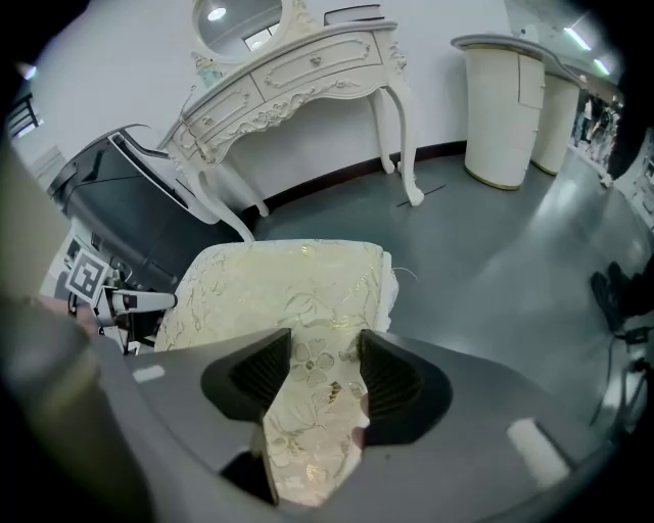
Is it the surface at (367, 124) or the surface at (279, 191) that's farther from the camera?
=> The surface at (279, 191).
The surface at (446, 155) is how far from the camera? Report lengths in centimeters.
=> 85 cm.
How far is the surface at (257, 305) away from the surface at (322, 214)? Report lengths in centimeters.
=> 86 cm.
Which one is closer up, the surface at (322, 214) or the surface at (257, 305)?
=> The surface at (257, 305).
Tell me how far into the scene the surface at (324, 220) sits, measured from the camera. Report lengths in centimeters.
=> 88 cm.
